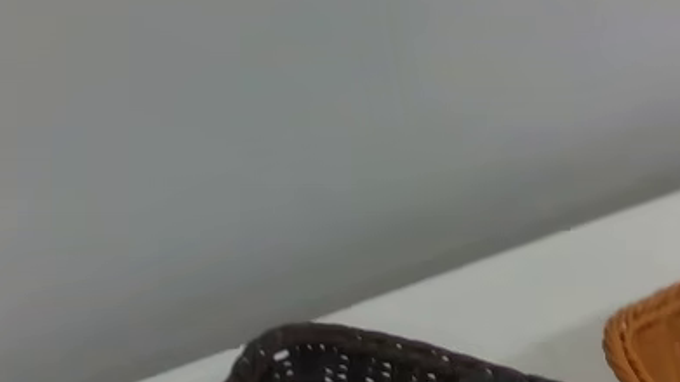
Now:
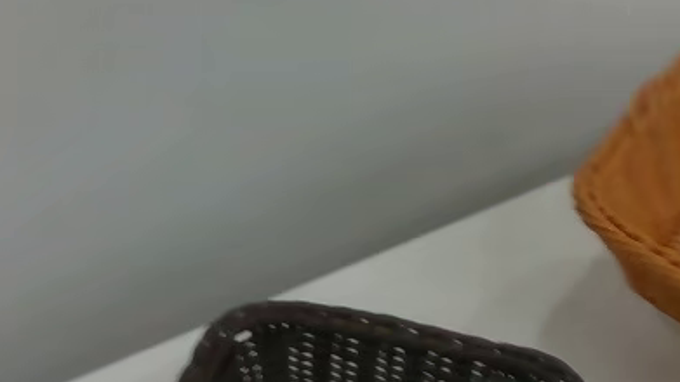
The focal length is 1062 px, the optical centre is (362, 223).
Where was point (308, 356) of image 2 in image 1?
[343, 378]
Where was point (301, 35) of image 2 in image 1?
[351, 68]
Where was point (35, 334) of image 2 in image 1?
[82, 343]
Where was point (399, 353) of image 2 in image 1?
[431, 379]
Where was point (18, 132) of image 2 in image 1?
[78, 150]
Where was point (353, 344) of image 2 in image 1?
[387, 368]
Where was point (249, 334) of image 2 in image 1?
[287, 353]
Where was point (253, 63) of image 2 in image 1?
[303, 93]
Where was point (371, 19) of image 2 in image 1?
[419, 56]
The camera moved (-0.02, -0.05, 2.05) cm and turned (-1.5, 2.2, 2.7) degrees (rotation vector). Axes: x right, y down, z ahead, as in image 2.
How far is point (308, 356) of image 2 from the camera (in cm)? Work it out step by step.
Same point in image 1: (343, 378)
Lens distortion: small
Without the rotation = (343, 378) rotated by (1.5, -2.2, -2.7) degrees = (309, 352)
Shift in y = 352 - 356 = -4 px, too small to triangulate
Depth by eye ~ 57.1 cm
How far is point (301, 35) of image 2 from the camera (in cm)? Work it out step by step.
Same point in image 1: (351, 68)
Lens distortion: small
Without the rotation = (351, 68) rotated by (1.5, -2.2, -2.7) degrees = (302, 41)
Shift in y = 41 - 35 = 6 px, too small to triangulate
Depth by eye ~ 67.6 cm
